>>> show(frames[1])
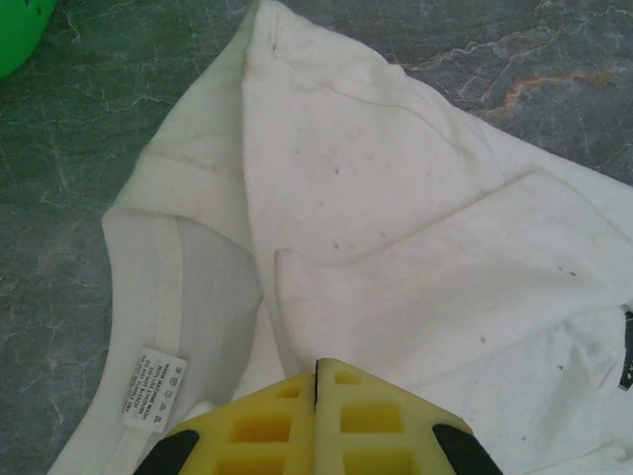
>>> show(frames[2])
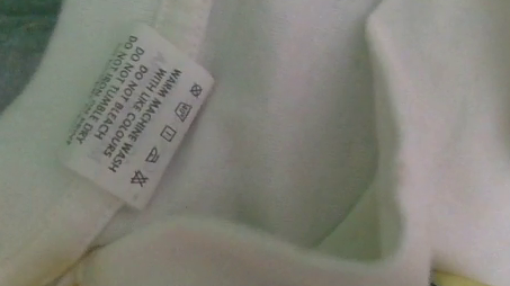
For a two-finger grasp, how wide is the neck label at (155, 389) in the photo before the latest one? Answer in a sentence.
The neck label at (155, 389) in the photo before the latest one has a width of 1.9 cm.
